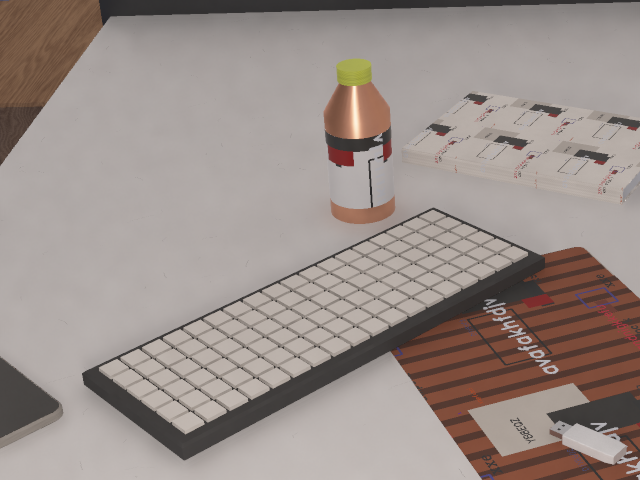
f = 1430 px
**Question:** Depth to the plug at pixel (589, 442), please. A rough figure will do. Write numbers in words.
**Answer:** Ninety-four centimetres.

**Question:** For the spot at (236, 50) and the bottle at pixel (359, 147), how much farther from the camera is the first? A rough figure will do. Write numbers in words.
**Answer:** Forty-four centimetres.

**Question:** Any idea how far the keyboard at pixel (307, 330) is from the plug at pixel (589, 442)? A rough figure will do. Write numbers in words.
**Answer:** Twenty-four centimetres.

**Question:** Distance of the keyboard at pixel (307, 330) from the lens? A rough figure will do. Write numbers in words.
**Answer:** One hundred seven centimetres.

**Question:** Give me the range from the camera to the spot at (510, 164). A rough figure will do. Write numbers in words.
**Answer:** One hundred thirty centimetres.

